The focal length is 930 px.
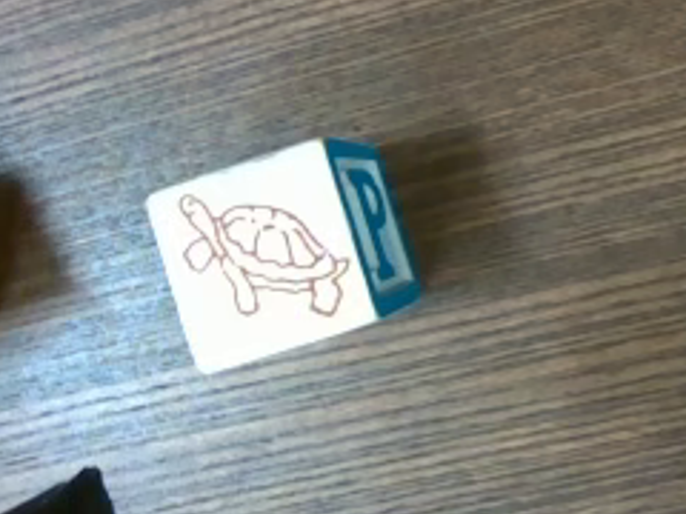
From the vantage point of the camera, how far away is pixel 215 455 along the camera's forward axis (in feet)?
0.617

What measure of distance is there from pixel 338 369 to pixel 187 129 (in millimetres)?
54

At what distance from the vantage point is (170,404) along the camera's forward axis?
0.190m

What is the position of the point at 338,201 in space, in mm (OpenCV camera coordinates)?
(0, -9, 145)

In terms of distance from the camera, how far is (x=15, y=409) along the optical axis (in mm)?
201

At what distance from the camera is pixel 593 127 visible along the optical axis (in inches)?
6.32

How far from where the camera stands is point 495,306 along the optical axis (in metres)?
0.169

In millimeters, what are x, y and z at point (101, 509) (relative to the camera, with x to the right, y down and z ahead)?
(-23, 25, 104)

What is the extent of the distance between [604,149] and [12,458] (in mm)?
129

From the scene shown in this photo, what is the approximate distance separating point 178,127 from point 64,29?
0.098 feet

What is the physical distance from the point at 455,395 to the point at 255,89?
0.068 meters

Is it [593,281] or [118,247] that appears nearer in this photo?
[593,281]

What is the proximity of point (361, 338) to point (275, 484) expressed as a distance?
0.106 feet

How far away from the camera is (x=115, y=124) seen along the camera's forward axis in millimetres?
190

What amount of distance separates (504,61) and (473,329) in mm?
49

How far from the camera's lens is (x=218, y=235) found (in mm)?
151

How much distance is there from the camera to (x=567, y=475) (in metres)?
0.167

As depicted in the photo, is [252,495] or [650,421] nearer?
[650,421]

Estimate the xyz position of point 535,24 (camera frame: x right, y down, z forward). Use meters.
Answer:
(0.035, -0.042, 0.163)

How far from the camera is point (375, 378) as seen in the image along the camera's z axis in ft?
0.580

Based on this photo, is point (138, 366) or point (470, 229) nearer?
point (470, 229)
